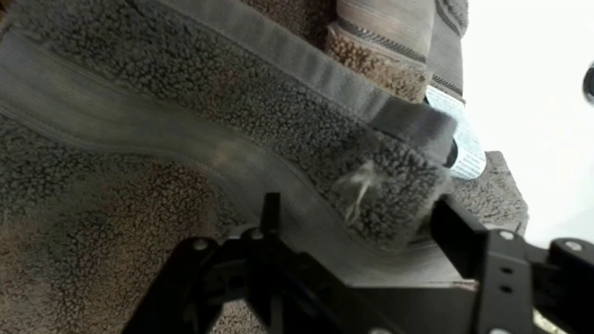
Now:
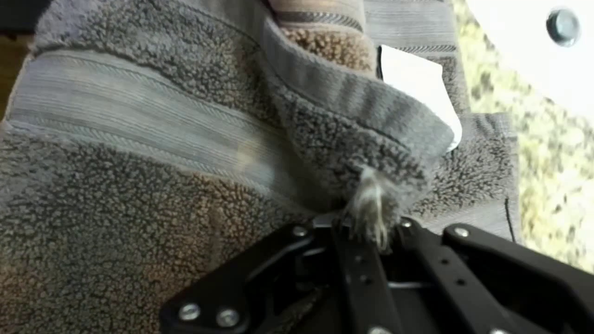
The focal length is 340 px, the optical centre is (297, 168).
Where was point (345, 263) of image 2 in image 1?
on the gripper
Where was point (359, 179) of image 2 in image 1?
moved
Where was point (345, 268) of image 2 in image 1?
on the gripper
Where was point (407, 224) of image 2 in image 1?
on the gripper
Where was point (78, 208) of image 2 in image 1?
out of view
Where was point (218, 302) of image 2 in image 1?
on the gripper
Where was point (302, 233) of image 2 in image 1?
on the gripper
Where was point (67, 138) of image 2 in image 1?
out of view
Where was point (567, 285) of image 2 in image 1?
on the gripper
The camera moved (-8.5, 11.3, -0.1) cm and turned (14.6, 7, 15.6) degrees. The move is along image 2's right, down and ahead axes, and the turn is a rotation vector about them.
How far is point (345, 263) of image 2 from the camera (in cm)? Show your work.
Match in image 1: it moves with the camera, so can't triangulate
Estimated depth: about 9.6 cm
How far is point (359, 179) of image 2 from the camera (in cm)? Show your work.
Match in image 1: it moved, so can't triangulate
Estimated depth: about 13.0 cm
